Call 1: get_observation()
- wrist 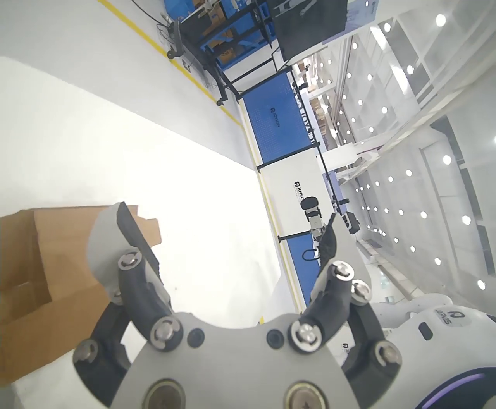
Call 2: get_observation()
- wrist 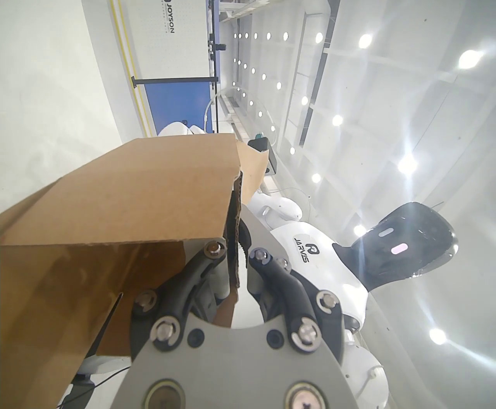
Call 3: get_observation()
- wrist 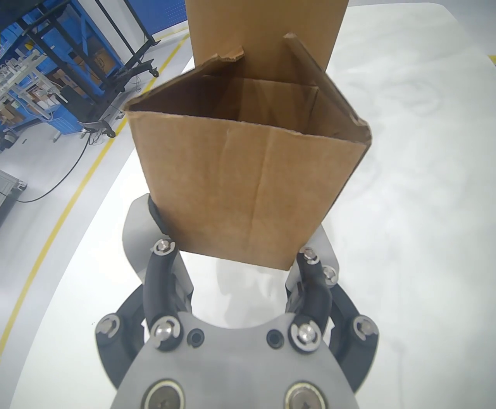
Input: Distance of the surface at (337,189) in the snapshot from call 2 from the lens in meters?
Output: 4.91 m
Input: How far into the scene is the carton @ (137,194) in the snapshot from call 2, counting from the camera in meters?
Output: 0.08 m
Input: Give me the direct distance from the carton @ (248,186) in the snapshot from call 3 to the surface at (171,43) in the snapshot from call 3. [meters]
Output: 3.67 m
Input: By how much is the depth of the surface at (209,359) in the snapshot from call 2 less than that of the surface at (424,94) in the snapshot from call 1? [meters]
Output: 3.72 m
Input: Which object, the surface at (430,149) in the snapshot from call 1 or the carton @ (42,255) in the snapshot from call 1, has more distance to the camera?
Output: the surface at (430,149) in the snapshot from call 1
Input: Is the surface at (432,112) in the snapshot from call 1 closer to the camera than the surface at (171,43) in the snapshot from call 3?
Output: no
